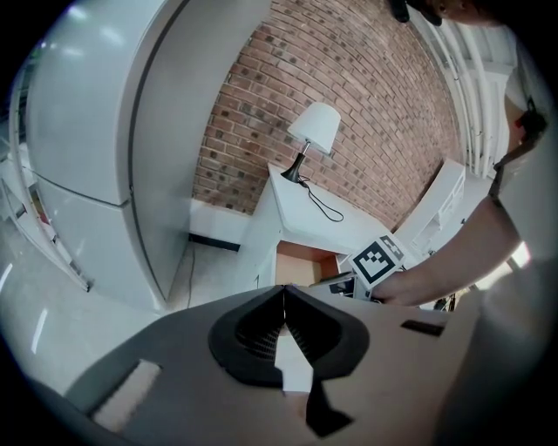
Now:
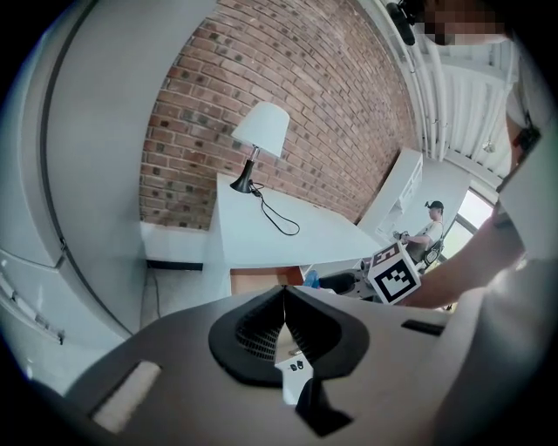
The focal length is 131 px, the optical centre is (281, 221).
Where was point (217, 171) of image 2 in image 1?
[268, 161]
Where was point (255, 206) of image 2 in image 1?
[303, 193]
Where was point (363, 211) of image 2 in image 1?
[400, 220]
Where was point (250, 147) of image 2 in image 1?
[301, 142]
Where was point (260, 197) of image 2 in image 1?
[306, 187]
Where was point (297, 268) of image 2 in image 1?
[334, 257]
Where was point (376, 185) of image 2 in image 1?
[416, 195]
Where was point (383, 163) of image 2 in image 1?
[425, 172]
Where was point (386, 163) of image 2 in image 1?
[429, 173]
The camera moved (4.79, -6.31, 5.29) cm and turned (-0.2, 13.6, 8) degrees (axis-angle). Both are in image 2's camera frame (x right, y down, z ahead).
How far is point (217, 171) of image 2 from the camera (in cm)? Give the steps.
In image 1: (268, 161)
Lens distortion: too large to triangulate
Depth ≈ 65.5 cm
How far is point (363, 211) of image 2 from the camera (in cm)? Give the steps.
In image 1: (400, 220)
Lens distortion: too large to triangulate
Depth ≈ 167.2 cm
